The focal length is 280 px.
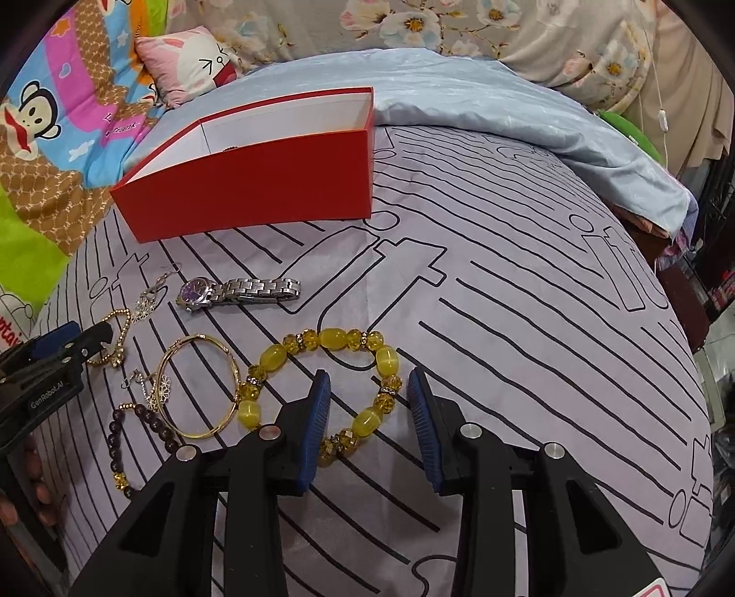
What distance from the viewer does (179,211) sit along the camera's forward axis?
18.1 cm

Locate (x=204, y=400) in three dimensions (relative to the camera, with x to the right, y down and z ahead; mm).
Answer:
(-84, 47, 123)

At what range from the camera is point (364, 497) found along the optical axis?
97 millimetres

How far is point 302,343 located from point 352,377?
0.099 ft

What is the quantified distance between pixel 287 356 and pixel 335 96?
11.46 inches

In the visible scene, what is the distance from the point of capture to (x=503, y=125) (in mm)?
295

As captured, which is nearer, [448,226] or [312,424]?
[312,424]

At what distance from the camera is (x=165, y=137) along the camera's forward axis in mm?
326

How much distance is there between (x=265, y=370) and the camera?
13.0 centimetres

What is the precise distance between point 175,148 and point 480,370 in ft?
1.193

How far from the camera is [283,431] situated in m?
0.076

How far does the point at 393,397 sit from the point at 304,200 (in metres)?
0.140

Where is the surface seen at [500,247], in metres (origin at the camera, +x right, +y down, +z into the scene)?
(0.087, -0.041, 0.172)

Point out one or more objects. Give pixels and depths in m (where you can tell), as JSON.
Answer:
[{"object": "gold bangle", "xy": [198, 385]}, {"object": "light blue quilt", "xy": [459, 101], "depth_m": 0.322}, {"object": "silver watch", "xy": [239, 290], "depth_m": 0.151}, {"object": "dark bead bracelet", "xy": [137, 436]}, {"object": "yellow bead bracelet", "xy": [331, 367]}]

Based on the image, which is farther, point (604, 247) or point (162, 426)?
point (604, 247)

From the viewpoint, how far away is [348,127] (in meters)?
0.289

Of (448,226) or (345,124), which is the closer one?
(448,226)

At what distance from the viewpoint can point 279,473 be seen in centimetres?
6.4
